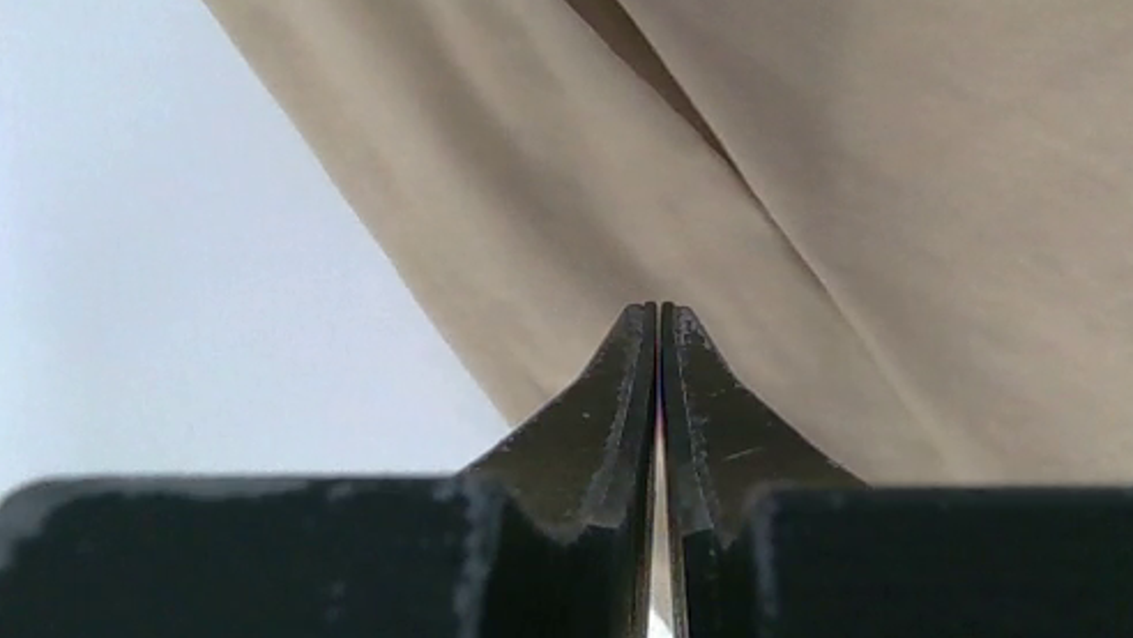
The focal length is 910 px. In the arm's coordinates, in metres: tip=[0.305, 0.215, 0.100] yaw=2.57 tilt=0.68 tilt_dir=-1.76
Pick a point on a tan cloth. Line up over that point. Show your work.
Tan cloth: at (931, 5)
Where the gripper would land: (758, 189)
Error right in the image ≈ 0.039 m
Error up in the image ≈ 0.045 m
Image right, in the arm's axes = (cos(yaw), sin(yaw)) = (cos(2.57), sin(2.57)) = (-0.841, 0.541)
Image up, in the arm's axes = (-sin(yaw), cos(yaw)) = (-0.541, -0.841)
Move = error right · image right + error up · image up = 0.039 · (-0.841, 0.541) + 0.045 · (-0.541, -0.841) = (-0.057, -0.017) m
Goal = tip + move = (0.305, 0.215) + (-0.057, -0.017) = (0.248, 0.198) m
Distance to move = √((-0.057)² + (-0.017)²) = 0.059 m
Lined up before moving (within 0.02 m)? 0.059 ≥ 0.02, so no
